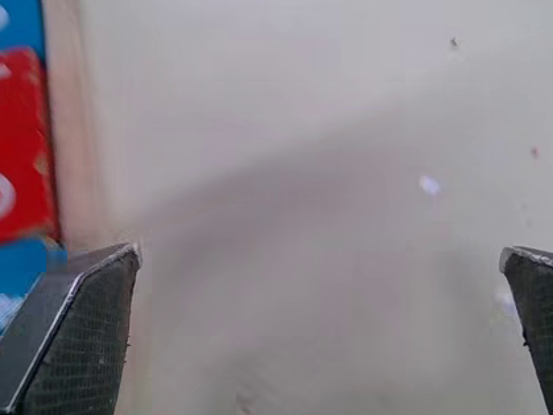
I'm checking: the surface at (75, 68) further than 6 cm from the camera? (Y/N)
=> Y.
I'm checking: the surface at (159, 220) further than 30 cm from the camera? (Y/N)
=> N.
I'm checking: the surface at (219, 320) further than 30 cm from the camera? (Y/N)
=> N.
I'm checking: the surface at (78, 217) further than 9.2 cm from the camera? (Y/N)
=> Y.
I'm checking: the surface at (81, 395) further than 9 cm from the camera? (Y/N)
=> N.
I'm checking: the surface at (127, 105) further than 20 cm from the camera? (Y/N)
=> N.
